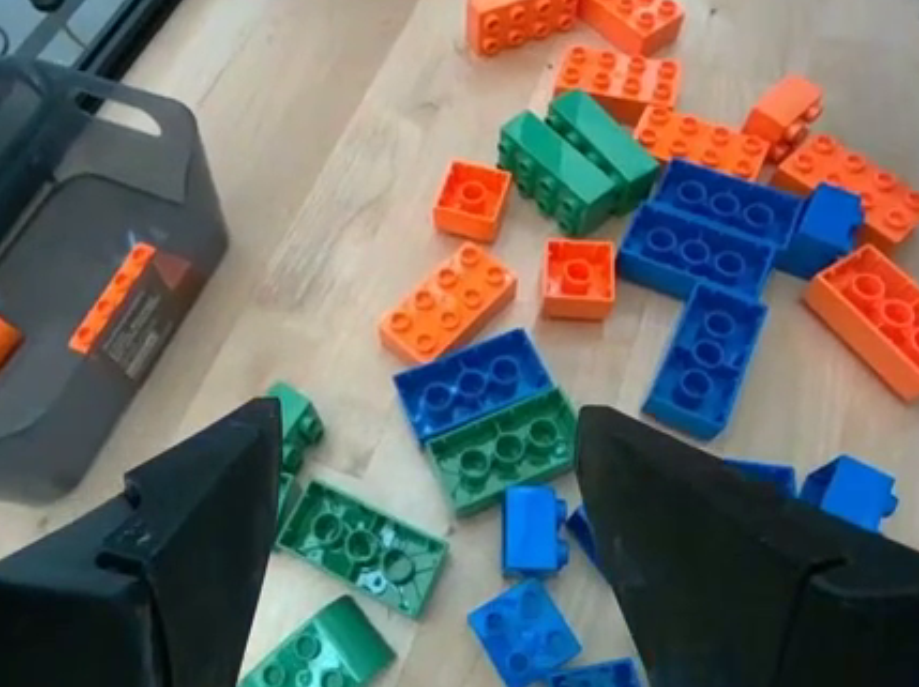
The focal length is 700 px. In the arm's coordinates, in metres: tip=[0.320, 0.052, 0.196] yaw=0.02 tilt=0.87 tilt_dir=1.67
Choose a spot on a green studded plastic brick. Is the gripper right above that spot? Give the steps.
Green studded plastic brick: at (367, 546)
Going straight down, the gripper lands at: (442, 615)
Error right in the image ≈ -0.030 m
Error up in the image ≈ 0.027 m
Image right, in the arm's axes = (cos(yaw), sin(yaw)) = (cos(0.02), sin(0.02)) = (1.000, 0.020)
Image up, in the arm's axes = (-sin(yaw), cos(yaw)) = (-0.020, 1.000)
Move = error right × image right + error up × image up = -0.030 × (1.000, 0.020) + 0.027 × (-0.020, 1.000) = (-0.031, 0.026) m
Goal = tip + move = (0.320, 0.052) + (-0.031, 0.026) = (0.289, 0.078) m
Distance to move = √((-0.031)² + 0.026²) = 0.040 m
Lined up (within 0.02 m)? 0.040 ≥ 0.02, so no
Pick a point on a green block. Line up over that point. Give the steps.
Green block: at (333, 653)
Going straight down, the gripper lands at: (442, 615)
Error right in the image ≈ -0.044 m
Error up in the image ≈ -0.015 m
Image right, in the arm's axes = (cos(yaw), sin(yaw)) = (cos(0.02), sin(0.02)) = (1.000, 0.020)
Image up, in the arm's axes = (-sin(yaw), cos(yaw)) = (-0.020, 1.000)
Move = error right × image right + error up × image up = -0.044 × (1.000, 0.020) + (-0.015) × (-0.020, 1.000) = (-0.044, -0.016) m
Goal = tip + move = (0.320, 0.052) + (-0.044, -0.016) = (0.276, 0.036) m
Distance to move = √((-0.044)² + (-0.016)²) = 0.047 m
Already lined up (within 0.02 m)? 0.047 ≥ 0.02, so no
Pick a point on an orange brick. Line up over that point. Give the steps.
Orange brick: at (894, 326)
Going straight down, the gripper lands at: (442, 615)
Error right in the image ≈ 0.202 m
Error up in the image ≈ 0.111 m
Image right, in the arm's axes = (cos(yaw), sin(yaw)) = (cos(0.02), sin(0.02)) = (1.000, 0.020)
Image up, in the arm's axes = (-sin(yaw), cos(yaw)) = (-0.020, 1.000)
Move = error right × image right + error up × image up = 0.202 × (1.000, 0.020) + 0.111 × (-0.020, 1.000) = (0.200, 0.115) m
Goal = tip + move = (0.320, 0.052) + (0.200, 0.115) = (0.520, 0.167) m
Distance to move = √(0.200² + 0.115²) = 0.231 m
Already lined up (within 0.02 m)? 0.231 ≥ 0.02, so no
